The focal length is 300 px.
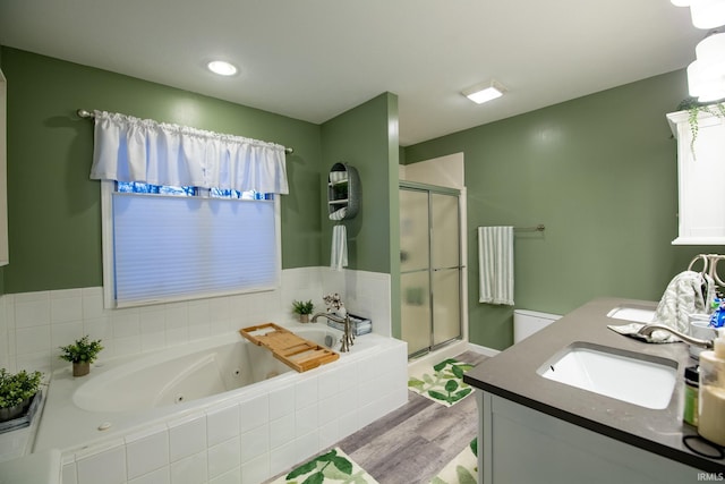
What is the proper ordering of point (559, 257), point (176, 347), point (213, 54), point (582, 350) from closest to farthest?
point (582, 350) → point (213, 54) → point (176, 347) → point (559, 257)

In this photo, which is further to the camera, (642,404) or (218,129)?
(218,129)

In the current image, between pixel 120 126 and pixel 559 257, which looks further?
pixel 559 257

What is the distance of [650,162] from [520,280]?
1.37m

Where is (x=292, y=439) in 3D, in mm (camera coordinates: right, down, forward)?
(-415, 1173, 1807)

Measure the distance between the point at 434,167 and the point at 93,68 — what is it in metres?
3.22

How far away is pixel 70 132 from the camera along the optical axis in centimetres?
203

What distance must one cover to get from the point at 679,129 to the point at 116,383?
3742 millimetres

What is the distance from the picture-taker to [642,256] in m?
2.34

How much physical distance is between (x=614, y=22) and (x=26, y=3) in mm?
3078

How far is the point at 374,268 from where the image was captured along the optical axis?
2.68 metres

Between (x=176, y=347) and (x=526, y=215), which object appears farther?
(x=526, y=215)

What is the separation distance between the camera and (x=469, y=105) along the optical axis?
2799mm

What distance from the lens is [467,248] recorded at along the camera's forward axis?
3486 mm

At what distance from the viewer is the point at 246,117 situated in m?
2.74

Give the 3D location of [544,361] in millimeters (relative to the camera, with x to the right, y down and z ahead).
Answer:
(706, 462, 1179)

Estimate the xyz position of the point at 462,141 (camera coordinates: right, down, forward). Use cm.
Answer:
(114, -115, 346)

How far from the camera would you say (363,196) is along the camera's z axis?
9.06 feet

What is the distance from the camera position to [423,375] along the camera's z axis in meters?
2.88

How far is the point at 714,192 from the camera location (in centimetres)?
168

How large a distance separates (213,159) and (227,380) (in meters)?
1.79

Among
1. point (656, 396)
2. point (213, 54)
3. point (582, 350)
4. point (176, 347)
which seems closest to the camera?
point (656, 396)

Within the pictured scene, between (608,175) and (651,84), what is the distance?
684 millimetres
